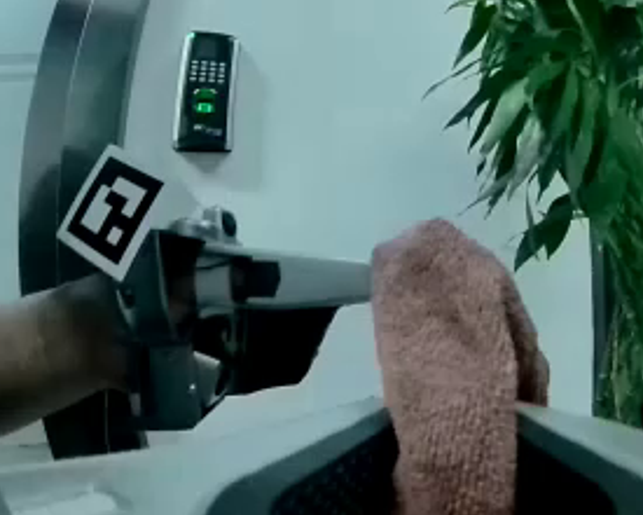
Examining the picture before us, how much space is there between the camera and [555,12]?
0.364 meters

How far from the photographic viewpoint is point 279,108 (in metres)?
0.579

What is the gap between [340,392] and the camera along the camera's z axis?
1.975 feet

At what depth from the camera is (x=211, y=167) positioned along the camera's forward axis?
0.559 meters

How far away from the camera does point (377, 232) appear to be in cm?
62.1

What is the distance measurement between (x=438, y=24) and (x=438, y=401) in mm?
813

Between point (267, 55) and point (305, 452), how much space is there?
24.92 inches

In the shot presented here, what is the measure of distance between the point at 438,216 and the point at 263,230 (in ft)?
1.060

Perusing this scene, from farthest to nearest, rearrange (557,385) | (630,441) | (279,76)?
(557,385) > (279,76) > (630,441)

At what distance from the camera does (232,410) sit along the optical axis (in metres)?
0.562

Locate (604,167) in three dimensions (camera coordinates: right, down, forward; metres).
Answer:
(0.288, -0.093, 0.278)

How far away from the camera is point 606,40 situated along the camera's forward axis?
31.7 centimetres

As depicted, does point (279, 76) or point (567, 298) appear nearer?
point (279, 76)

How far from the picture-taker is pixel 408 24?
0.628 metres

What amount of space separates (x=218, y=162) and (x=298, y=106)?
16.0 centimetres

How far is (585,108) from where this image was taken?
293mm

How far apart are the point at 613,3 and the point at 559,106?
210mm

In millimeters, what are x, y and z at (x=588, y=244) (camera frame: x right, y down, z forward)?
(761, -23, 826)

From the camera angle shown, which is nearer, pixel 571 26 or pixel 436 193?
pixel 571 26

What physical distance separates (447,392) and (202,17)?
2.216 feet

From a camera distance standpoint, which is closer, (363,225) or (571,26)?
(571,26)

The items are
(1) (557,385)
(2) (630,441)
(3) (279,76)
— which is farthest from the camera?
(1) (557,385)

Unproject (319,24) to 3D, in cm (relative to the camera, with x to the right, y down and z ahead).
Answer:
(-2.9, -42.1, 58.8)
